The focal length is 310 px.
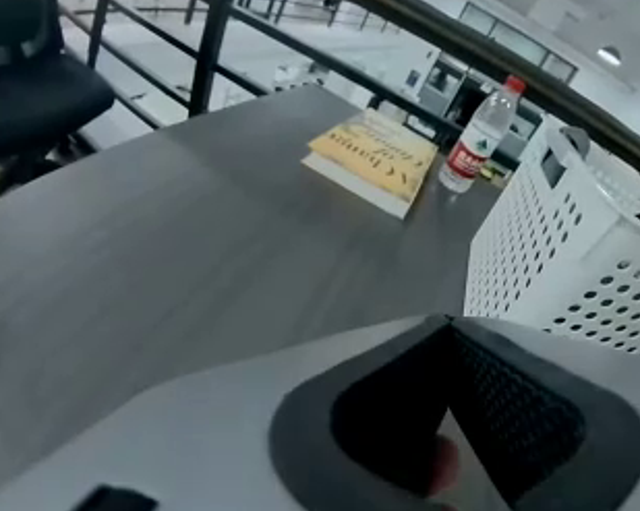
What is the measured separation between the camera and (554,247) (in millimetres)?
178

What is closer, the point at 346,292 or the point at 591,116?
the point at 346,292

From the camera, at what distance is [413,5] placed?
1.694 feet

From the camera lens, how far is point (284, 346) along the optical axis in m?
0.27

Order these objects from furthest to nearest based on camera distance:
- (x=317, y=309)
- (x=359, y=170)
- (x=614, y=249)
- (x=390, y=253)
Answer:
1. (x=359, y=170)
2. (x=390, y=253)
3. (x=317, y=309)
4. (x=614, y=249)

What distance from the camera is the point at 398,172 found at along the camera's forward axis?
43.9 cm

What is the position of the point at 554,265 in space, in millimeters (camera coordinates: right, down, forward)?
(151, 16, 173)

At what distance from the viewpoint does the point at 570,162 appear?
17.1 cm

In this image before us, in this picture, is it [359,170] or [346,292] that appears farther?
[359,170]

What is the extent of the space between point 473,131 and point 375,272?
0.990 ft

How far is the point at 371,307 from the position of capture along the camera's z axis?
31.2 centimetres

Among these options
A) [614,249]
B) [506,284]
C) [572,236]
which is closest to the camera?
[614,249]

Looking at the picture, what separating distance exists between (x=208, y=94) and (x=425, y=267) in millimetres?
934

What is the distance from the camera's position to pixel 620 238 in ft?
0.41

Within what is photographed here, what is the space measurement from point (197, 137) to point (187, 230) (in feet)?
0.51

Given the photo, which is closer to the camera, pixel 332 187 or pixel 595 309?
pixel 595 309

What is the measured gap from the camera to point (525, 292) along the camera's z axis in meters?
0.20

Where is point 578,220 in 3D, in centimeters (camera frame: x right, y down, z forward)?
(16.4, -1.4, 15.7)

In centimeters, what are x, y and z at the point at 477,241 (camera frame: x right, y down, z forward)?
(20.6, -1.2, 38.8)

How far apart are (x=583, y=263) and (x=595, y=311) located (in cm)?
4.7

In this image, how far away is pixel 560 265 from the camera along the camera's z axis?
0.17 metres

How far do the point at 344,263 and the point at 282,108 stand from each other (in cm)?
32.8

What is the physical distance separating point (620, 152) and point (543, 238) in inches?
24.22
